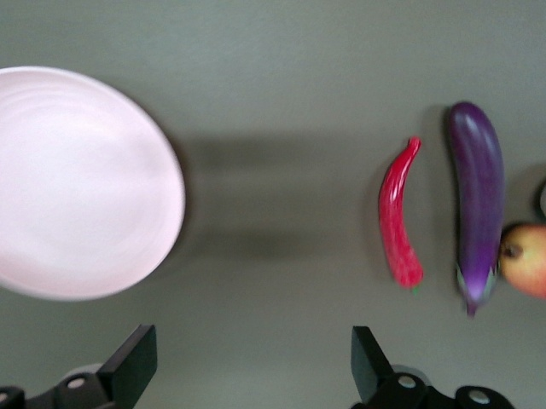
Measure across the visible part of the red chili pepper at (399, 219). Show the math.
Physical size ≈ 14.1 cm
Edges: (399, 154), (401, 286)
Apparent size = sqrt((401 - 399)^2 + (286 - 154)^2) = 132 px
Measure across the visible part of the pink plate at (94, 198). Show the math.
Physical size ≈ 19.1 cm
Edges: (92, 78), (92, 298)
Apparent size = 298 - 78 = 220 px
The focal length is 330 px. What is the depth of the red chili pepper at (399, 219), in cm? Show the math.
Distance from the camera = focal length * physical size / apparent size = 330 * 14.1 / 132 = 35.2 cm
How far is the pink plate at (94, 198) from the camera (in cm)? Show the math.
Distance from the camera = focal length * physical size / apparent size = 330 * 19.1 / 220 = 28.7 cm
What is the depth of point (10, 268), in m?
0.289
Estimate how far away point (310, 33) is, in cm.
28.3
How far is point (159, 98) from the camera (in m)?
0.282
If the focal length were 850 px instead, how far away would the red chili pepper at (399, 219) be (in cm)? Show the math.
Distance from the camera = focal length * physical size / apparent size = 850 * 14.1 / 132 = 90.8 cm
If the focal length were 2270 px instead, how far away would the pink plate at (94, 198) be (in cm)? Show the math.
Distance from the camera = focal length * physical size / apparent size = 2270 * 19.1 / 220 = 197.1 cm
